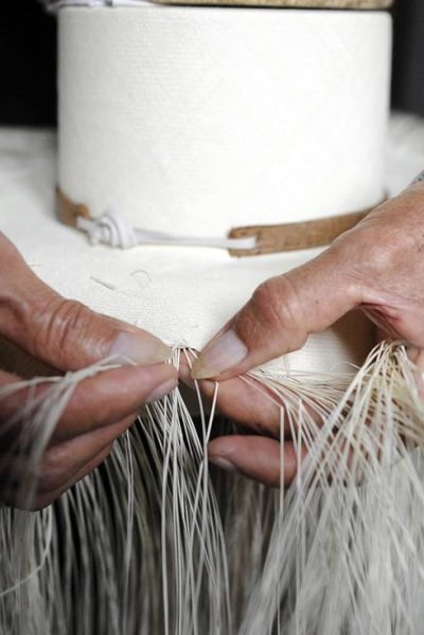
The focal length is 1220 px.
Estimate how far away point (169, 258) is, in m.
0.639
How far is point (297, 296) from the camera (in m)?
0.538
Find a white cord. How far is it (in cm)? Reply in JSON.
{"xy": [134, 237], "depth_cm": 64.7}
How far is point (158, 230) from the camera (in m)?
0.647
